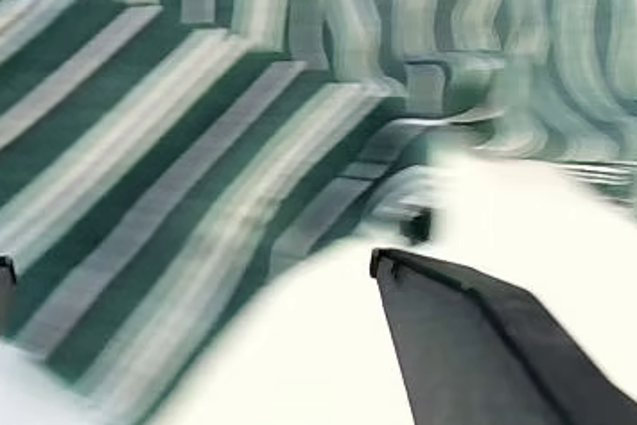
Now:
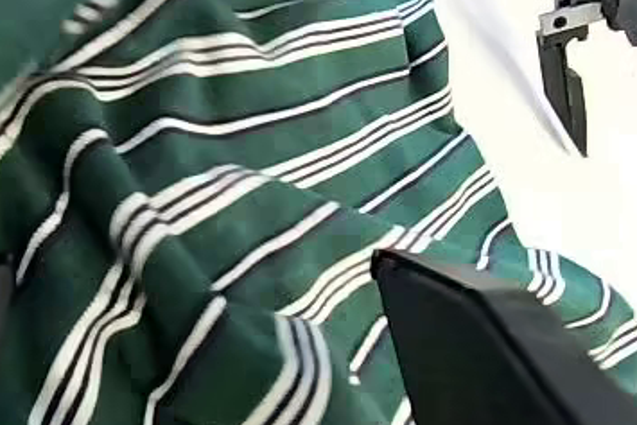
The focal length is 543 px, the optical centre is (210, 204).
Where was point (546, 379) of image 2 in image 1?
on the gripper
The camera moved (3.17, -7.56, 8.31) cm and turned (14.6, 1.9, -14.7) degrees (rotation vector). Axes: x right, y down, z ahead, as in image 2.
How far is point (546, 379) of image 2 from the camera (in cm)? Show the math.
In image 1: it moves with the camera, so can't triangulate
Estimated depth ≈ 6.1 cm
